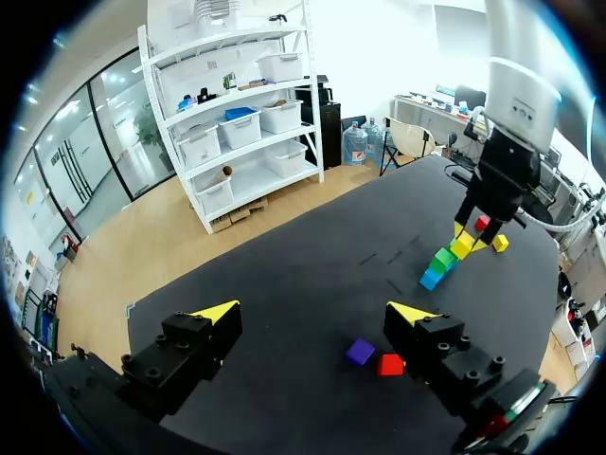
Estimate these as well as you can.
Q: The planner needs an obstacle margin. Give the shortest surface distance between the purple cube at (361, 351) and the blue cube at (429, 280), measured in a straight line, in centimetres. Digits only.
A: 15.0
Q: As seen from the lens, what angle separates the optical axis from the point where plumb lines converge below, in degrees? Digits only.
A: 45
